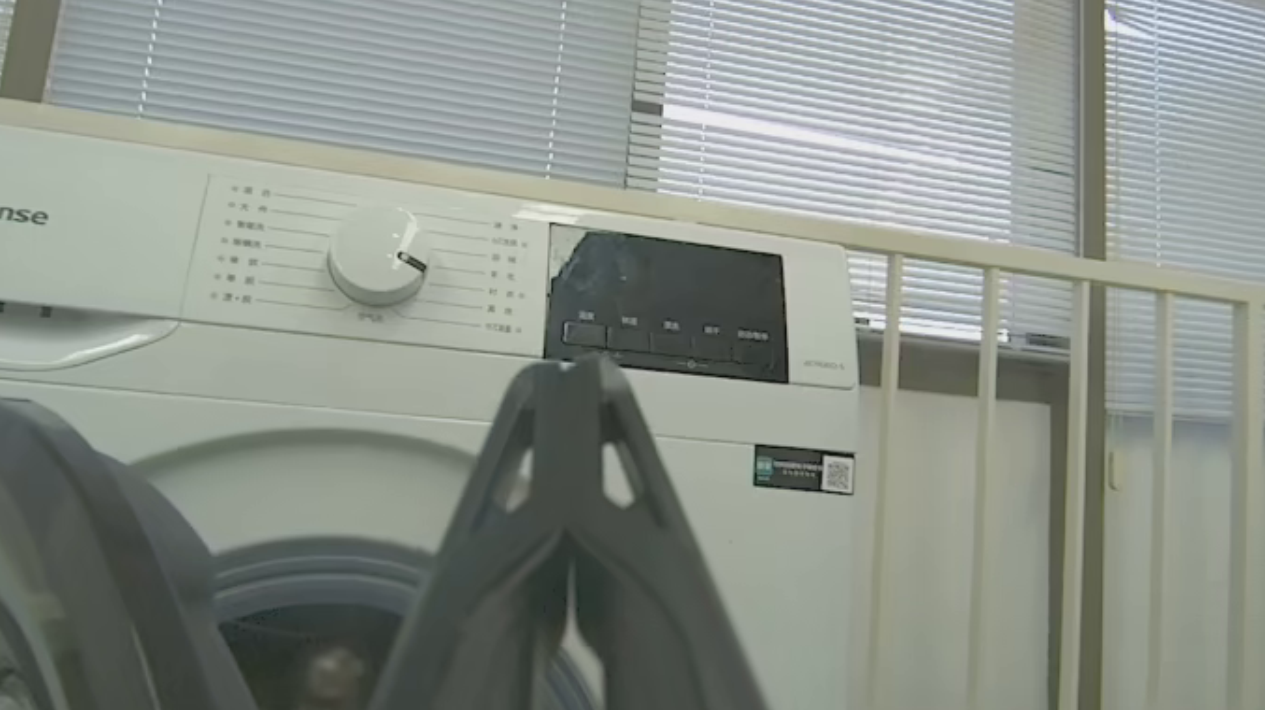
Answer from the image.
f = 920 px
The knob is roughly 5.0 centimeters across.
